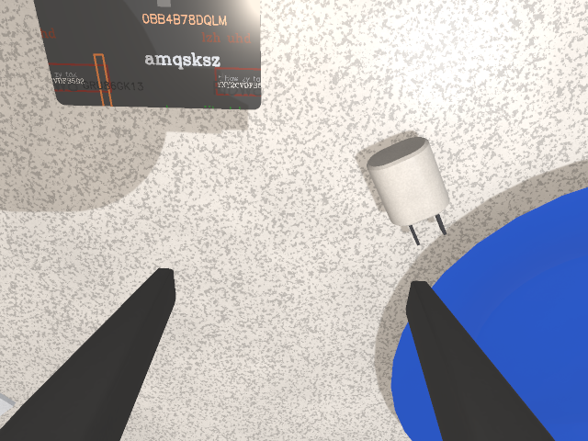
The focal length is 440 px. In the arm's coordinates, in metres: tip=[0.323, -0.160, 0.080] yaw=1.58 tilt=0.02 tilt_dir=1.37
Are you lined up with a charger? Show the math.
Charger: at (409, 183)
Where the gripper would land: (294, 132)
Error right in the image ≈ 0.049 m
Error up in the image ≈ -0.013 m
Image right, in the arm's axes = (cos(yaw), sin(yaw)) = (cos(1.58), sin(1.58)) = (-0.009, 1.000)
Image up, in the arm's axes = (-sin(yaw), cos(yaw)) = (-1.000, -0.009)
Move = error right × image right + error up × image up = 0.049 × (-0.009, 1.000) + (-0.013) × (-1.000, -0.009) = (0.013, 0.049) m
Goal = tip + move = (0.323, -0.160) + (0.013, 0.049) = (0.336, -0.111) m
Length of the move = √(0.013² + 0.049²) = 0.051 m
Lined up (within 0.02 m)? 0.051 ≥ 0.02, so no
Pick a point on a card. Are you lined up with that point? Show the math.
Card: at (153, 52)
Where the gripper would land: (294, 132)
Error right in the image ≈ -0.057 m
Error up in the image ≈ 0.032 m
Image right, in the arm's axes = (cos(yaw), sin(yaw)) = (cos(1.58), sin(1.58)) = (-0.009, 1.000)
Image up, in the arm's axes = (-sin(yaw), cos(yaw)) = (-1.000, -0.009)
Move = error right × image right + error up × image up = -0.057 × (-0.009, 1.000) + 0.032 × (-1.000, -0.009) = (-0.031, -0.057) m
Goal = tip + move = (0.323, -0.160) + (-0.031, -0.057) = (0.292, -0.217) m
Length of the move = √((-0.031)² + (-0.057)²) = 0.065 m
Lined up (within 0.02 m)? 0.065 ≥ 0.02, so no
